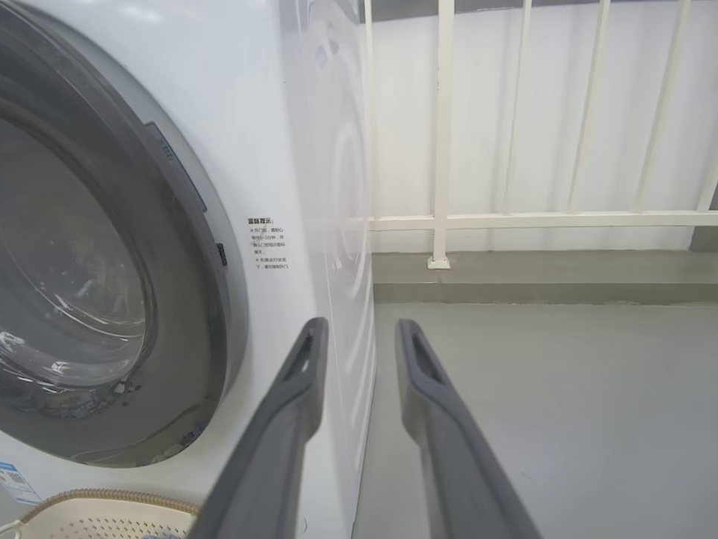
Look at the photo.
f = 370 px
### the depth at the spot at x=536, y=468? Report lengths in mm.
614

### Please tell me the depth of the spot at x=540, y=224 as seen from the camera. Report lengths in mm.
1089

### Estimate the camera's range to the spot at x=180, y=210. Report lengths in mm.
246

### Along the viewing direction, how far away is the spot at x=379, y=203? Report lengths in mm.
1144

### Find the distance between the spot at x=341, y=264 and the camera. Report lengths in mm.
434

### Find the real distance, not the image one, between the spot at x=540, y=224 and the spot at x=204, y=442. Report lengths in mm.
1030

